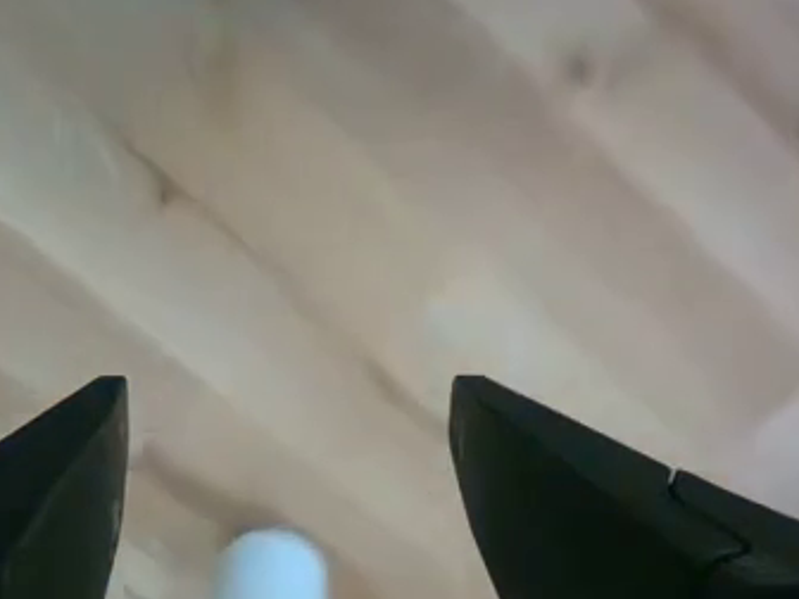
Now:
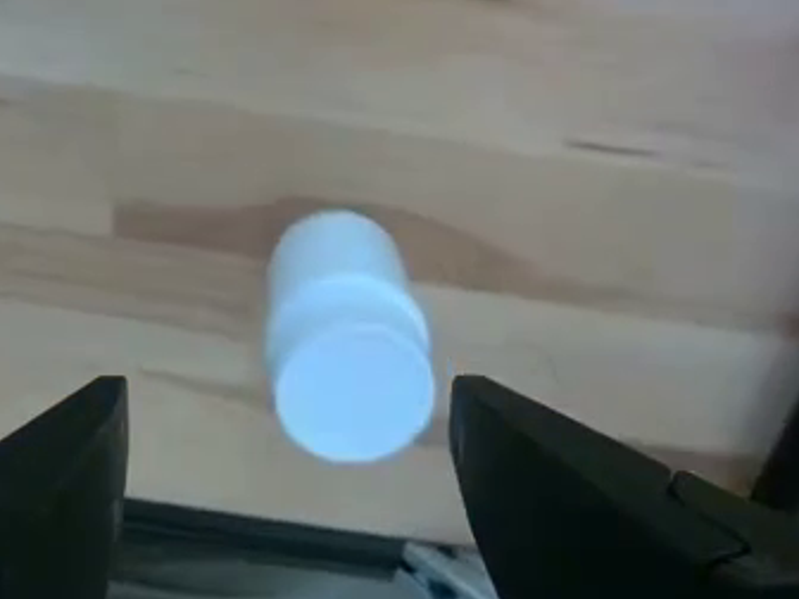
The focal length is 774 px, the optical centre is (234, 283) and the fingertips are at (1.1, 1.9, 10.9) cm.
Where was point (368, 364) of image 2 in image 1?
out of view
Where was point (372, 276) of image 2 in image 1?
out of view
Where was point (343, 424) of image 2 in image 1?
out of view
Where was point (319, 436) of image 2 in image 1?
out of view
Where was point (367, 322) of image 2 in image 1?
out of view
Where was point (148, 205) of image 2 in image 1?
[168, 455]
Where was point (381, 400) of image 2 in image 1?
out of view
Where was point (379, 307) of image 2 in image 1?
out of view
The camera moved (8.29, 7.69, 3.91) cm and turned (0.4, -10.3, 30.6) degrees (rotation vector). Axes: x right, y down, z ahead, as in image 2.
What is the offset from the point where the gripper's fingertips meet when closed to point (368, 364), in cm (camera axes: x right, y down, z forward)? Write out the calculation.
Match in image 1: out of view, so can't triangulate
Estimated depth ≈ 16.6 cm
Right of the camera = (x − centre x) × depth ÷ focal length = (368 − 234) × 16.6 ÷ 774 = 2.9 cm
Down from the camera = (y − centre y) × depth ÷ focal length = (364 − 283) × 16.6 ÷ 774 = 1.7 cm
From the fingertips = (right, down, depth) − fingertips = (2.9, 1.7, 16.6) − (1.1, 1.9, 10.9) = (1.8, -0.2, 5.7) cm
Between the fingers? no
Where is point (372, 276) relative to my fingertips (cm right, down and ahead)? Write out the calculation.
Match in image 1: out of view, so can't triangulate
Estimated depth ≈ 18.2 cm
Right of the camera = (x − centre x) × depth ÷ focal length = (372 − 234) × 18.2 ÷ 774 = 3.2 cm
Down from the camera = (y − centre y) × depth ÷ focal length = (276 − 283) × 18.2 ÷ 774 = -0.2 cm
From the fingertips = (right, down, depth) − fingertips = (3.2, -0.2, 18.2) − (1.1, 1.9, 10.9) = (2.1, -2.1, 7.3) cm
Between the fingers? no
